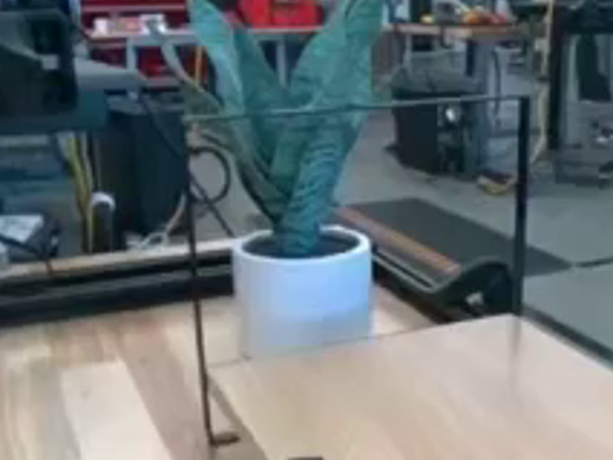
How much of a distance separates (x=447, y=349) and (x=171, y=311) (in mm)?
301

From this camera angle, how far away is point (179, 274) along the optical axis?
796 mm

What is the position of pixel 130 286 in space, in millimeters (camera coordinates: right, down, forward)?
(-139, 47, 772)

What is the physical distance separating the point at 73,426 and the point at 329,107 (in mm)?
248

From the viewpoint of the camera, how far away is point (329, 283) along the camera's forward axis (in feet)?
2.041

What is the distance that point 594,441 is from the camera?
402 millimetres

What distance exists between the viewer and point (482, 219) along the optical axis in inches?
153.83

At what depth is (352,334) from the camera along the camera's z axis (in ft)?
2.099

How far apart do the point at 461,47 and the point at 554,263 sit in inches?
62.42

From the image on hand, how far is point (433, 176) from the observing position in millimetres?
4898

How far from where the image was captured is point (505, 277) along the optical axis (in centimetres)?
70.3

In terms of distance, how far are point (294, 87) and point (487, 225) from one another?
3219 mm

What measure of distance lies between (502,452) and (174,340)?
346mm

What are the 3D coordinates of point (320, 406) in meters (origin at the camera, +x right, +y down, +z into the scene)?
(0.008, 0.088, 0.457)

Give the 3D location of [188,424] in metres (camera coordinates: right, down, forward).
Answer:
(-0.068, 0.116, 0.554)

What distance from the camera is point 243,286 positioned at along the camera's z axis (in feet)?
2.110

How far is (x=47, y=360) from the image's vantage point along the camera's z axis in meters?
0.667
